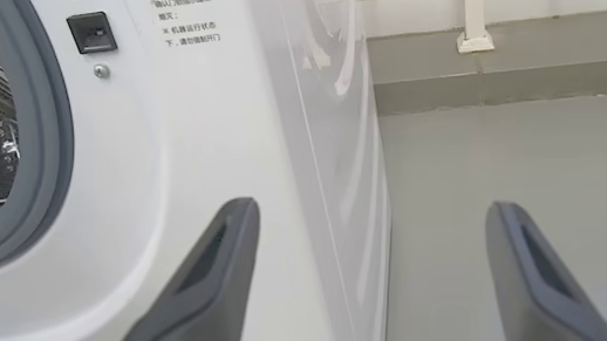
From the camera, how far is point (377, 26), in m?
Around 1.119 metres

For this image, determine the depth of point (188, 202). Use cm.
Around 35.0 centimetres

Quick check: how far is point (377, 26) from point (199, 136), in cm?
Around 86.6 centimetres

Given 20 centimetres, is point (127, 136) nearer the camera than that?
No

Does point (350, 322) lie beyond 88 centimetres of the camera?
No

